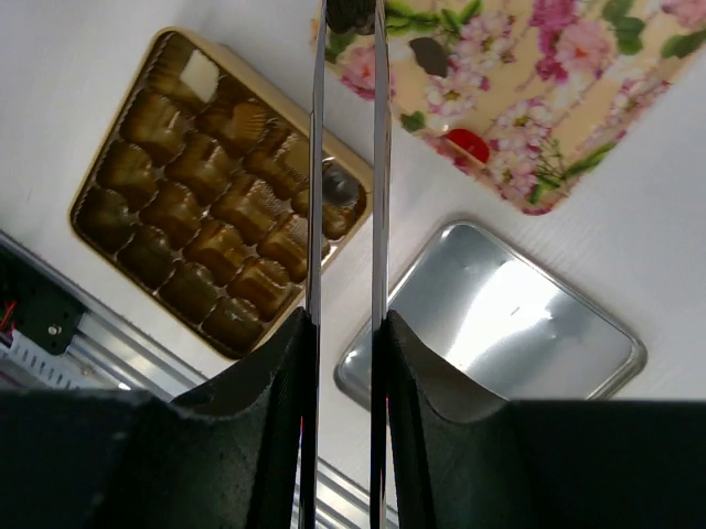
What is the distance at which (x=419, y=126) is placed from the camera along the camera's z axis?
0.303 metres

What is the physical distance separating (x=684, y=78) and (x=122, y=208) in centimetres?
39.9

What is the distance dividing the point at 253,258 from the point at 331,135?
0.354 ft

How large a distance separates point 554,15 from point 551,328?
8.59 inches

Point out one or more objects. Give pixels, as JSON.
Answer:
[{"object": "tong blades", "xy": [317, 165]}]

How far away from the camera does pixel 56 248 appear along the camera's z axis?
0.408 m

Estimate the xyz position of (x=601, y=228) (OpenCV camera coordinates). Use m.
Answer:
(0.176, -0.025, 0.305)

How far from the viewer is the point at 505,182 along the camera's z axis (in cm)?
30.7

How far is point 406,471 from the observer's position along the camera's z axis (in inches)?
3.13

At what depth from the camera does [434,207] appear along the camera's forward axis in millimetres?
325

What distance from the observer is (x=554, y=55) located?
0.911 ft

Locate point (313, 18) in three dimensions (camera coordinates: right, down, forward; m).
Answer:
(-0.029, -0.174, 0.303)

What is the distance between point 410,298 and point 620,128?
185 mm

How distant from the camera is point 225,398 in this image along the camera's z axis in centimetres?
7.6

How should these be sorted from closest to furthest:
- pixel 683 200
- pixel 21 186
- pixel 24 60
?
pixel 683 200
pixel 24 60
pixel 21 186

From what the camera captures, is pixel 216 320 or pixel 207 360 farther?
pixel 207 360

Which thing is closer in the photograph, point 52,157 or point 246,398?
point 246,398

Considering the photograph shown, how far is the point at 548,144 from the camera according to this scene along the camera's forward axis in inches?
11.59
